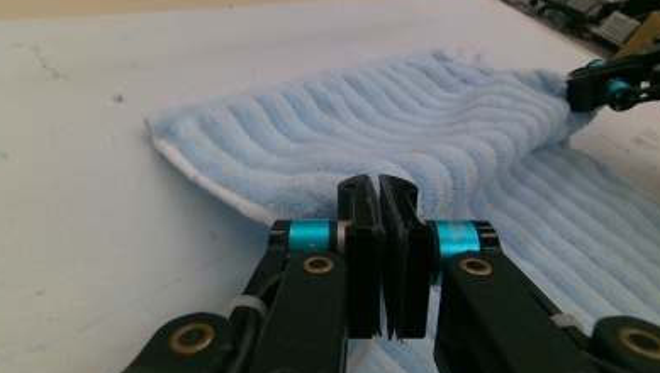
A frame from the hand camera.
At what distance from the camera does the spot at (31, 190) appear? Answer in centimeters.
It's about 15.0 centimeters away.
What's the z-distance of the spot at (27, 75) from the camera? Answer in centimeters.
The depth is 19.5 centimeters.
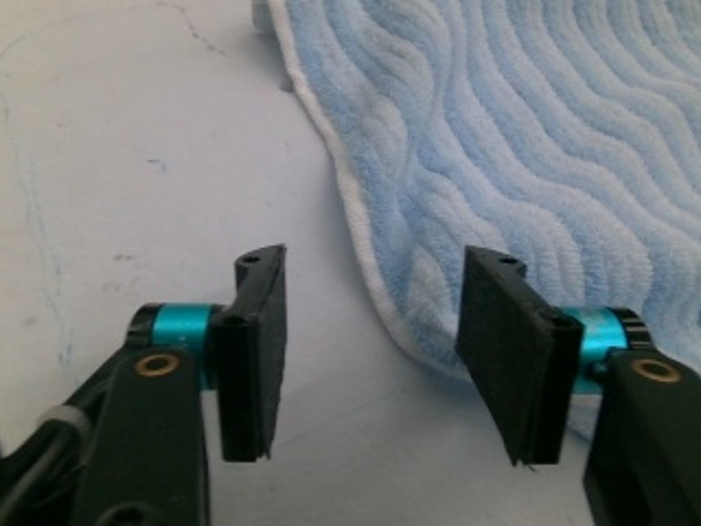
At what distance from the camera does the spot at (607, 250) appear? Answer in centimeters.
It's about 14.2 centimeters away.
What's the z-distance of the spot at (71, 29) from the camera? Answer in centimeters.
The depth is 17.3 centimeters.
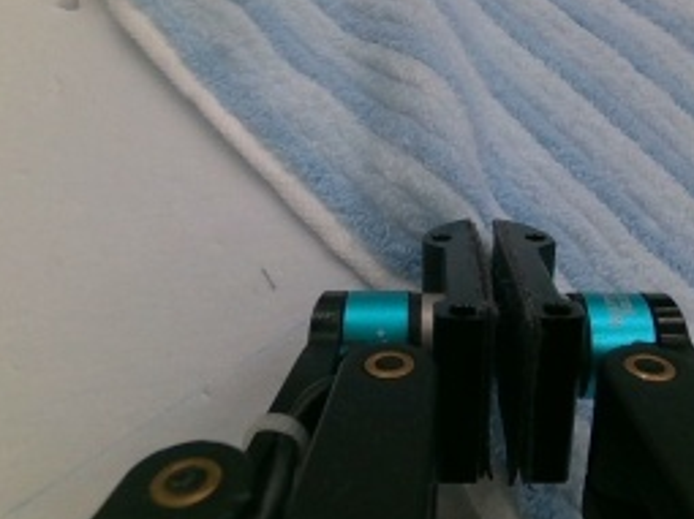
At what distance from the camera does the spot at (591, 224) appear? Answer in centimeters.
It's about 12.3 centimeters away.
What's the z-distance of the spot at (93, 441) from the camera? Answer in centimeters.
The depth is 10.6 centimeters.
